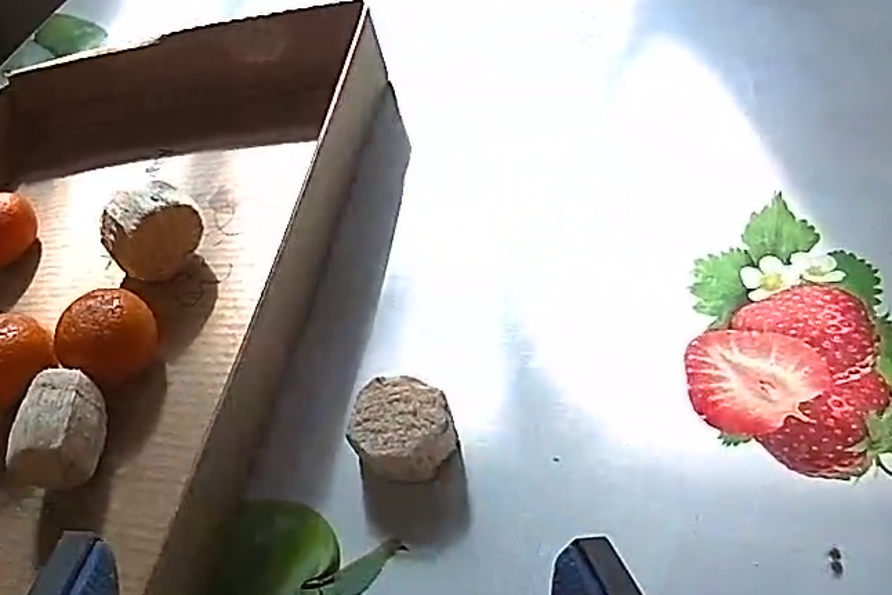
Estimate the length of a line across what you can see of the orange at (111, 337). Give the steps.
True size ~ 3.2 cm
Edge pixels: (66, 309), (151, 361)
Apparent size = sqrt((151 - 66)**2 + (361 - 309)**2) = 100 px
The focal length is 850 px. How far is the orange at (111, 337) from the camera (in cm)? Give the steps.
Depth = focal length * true size / apparent size = 850 * 3.2 / 100 = 27.2 cm
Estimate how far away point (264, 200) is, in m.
0.313
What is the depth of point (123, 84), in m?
0.378
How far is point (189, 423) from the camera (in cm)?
25.3
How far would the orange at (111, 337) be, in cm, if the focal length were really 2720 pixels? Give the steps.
Depth = focal length * true size / apparent size = 2720 * 3.2 / 100 = 87.0 cm
